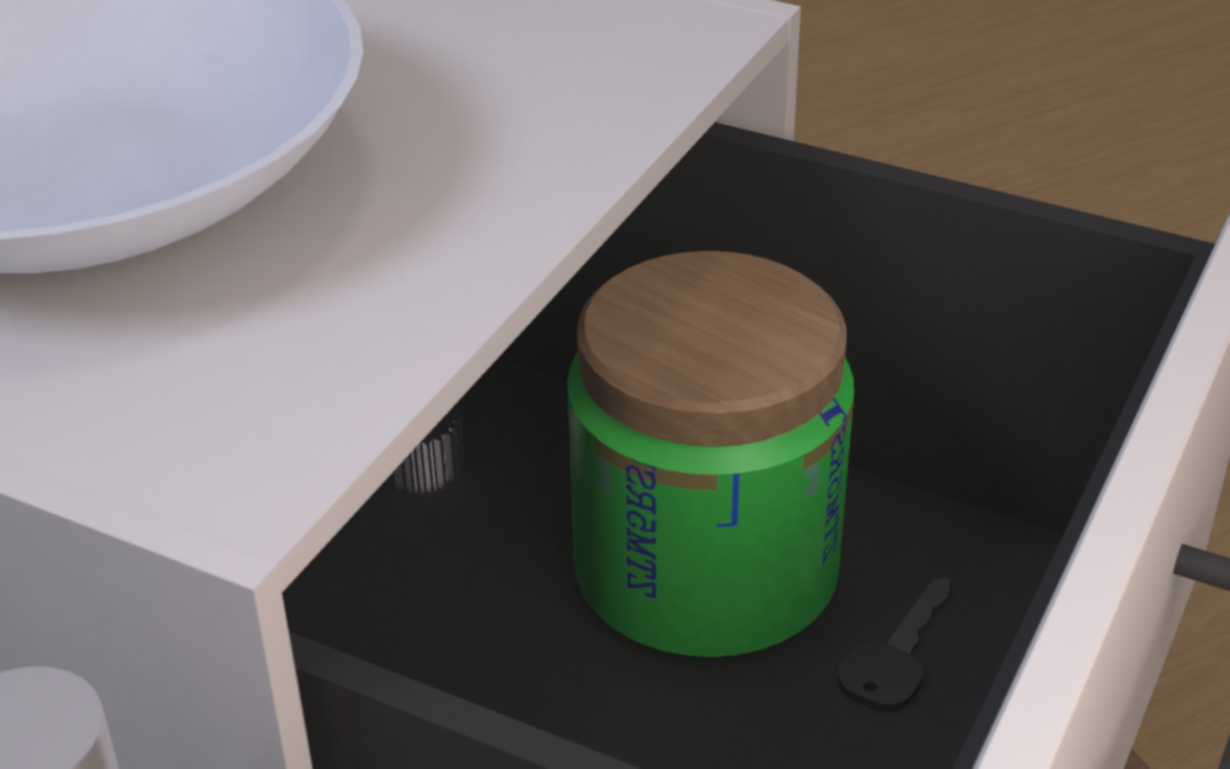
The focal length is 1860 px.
Relative to the camera, the jar located at column 709, row 452 sits at a depth of 0.485 m.
Given pixel column 354, row 180 and pixel column 78, row 434, the farther one from the lens is pixel column 354, row 180.
The camera is separated from pixel column 1057, row 532 by 0.573 m.
From pixel column 11, row 277 to the jar located at column 709, row 452 it is 0.178 m.
The distance separating pixel column 354, row 180 and pixel column 1057, row 532 is roughly 0.248 m.
The distance of pixel column 78, row 434 from pixel column 431, row 124 is about 0.141 m.
